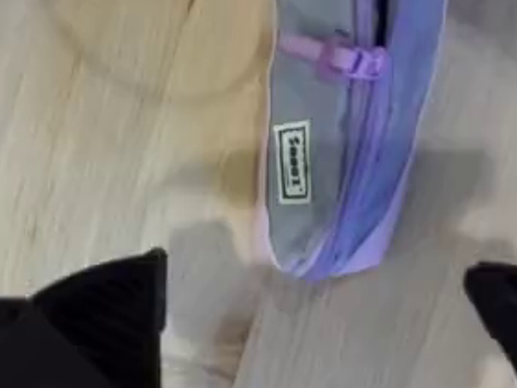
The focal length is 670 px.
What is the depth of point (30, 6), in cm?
42.2
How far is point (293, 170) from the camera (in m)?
0.323
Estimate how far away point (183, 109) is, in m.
0.399
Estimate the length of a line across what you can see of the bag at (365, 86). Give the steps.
Physical size ~ 7.5 cm
Opposite edges: (270, 78), (427, 92)
Size in pixels = sqrt((427 - 270)**2 + (92 - 78)**2) = 158 px
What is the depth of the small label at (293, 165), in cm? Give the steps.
Physical size ~ 3.8 cm
Opposite edges: (291, 124), (295, 203)
Size in pixels = sqrt((295 - 291)**2 + (203 - 124)**2) = 79 px
Distance from the camera = focal length * physical size / size in pixels = 670 * 3.8 / 79 = 32.2 cm
